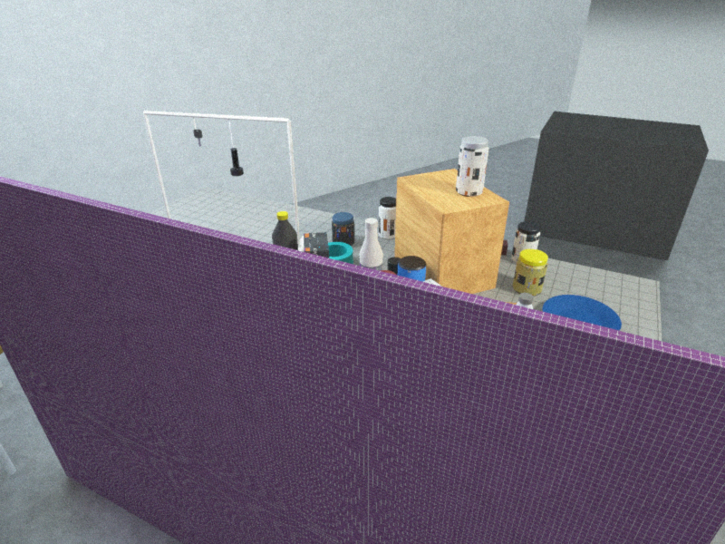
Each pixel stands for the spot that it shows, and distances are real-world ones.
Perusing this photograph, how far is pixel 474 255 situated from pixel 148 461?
41.72 inches

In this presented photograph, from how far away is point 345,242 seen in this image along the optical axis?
61.31 inches

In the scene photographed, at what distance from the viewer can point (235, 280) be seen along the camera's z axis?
820 millimetres

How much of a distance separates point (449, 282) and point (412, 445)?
0.56 metres

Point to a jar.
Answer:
[525,238]

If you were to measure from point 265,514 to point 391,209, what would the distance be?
93.2cm

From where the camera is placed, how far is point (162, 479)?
137.3cm

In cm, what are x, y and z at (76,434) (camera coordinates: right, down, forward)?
(-88.7, 50.5, 151.3)

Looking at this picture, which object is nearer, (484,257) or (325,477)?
(325,477)

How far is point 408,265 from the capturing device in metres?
1.26

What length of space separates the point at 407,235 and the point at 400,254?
0.305ft

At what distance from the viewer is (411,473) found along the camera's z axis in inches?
33.65

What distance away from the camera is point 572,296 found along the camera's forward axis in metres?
1.29

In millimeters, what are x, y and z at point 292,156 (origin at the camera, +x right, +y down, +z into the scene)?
(-201, -330, 1394)

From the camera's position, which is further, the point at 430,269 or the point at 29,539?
the point at 29,539

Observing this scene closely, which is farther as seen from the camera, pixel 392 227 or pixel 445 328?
pixel 392 227

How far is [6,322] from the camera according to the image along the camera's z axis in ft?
4.39

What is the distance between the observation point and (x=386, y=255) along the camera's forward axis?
1.53 m
